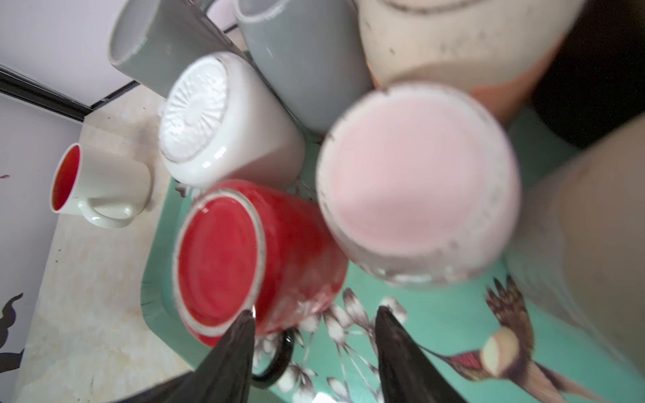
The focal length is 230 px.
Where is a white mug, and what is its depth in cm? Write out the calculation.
Pixel: (101, 182)
Endpoints: (90, 222), (111, 153)
Apparent span = √((111 - 90)² + (222 - 153)²) = 72 px
Real span ≈ 8.7 cm
Distance from the camera = focal length × real span / apparent span = 230 × 8.7 / 72 = 27.8 cm
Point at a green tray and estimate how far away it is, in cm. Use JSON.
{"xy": [451, 322], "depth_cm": 13.9}
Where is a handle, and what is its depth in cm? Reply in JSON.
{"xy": [104, 221], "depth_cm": 27.8}
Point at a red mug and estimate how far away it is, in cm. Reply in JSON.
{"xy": [258, 256], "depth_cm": 10.9}
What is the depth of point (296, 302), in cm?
12.7
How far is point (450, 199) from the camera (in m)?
0.061
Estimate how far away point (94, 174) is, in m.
0.276
